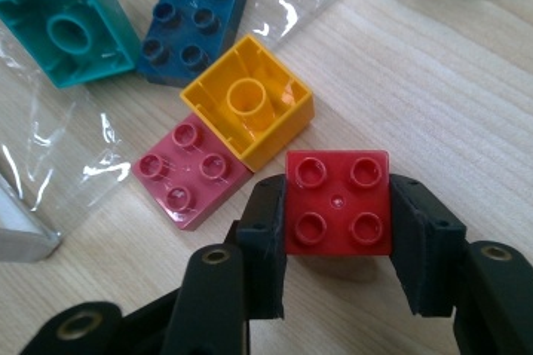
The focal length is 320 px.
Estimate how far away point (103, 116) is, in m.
0.13
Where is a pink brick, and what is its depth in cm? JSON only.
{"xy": [187, 177], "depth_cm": 11.5}
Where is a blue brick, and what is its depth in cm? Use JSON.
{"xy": [192, 31], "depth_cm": 12.4}
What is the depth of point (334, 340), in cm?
10.9
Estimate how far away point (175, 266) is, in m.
0.12
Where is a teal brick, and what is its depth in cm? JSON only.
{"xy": [70, 34], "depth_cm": 11.5}
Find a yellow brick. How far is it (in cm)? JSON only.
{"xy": [250, 98], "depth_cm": 11.0}
